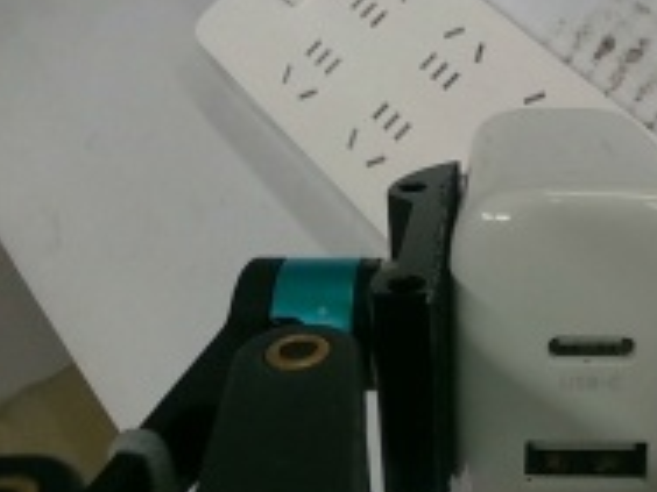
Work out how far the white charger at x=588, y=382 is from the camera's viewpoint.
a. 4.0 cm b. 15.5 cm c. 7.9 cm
c.
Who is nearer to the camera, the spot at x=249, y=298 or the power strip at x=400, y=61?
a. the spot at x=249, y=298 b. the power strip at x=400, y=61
a.
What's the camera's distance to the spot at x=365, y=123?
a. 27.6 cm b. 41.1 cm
a.
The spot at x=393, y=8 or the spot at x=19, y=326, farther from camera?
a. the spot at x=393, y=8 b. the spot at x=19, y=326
b.
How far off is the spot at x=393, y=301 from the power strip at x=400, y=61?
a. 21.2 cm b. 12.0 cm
a.
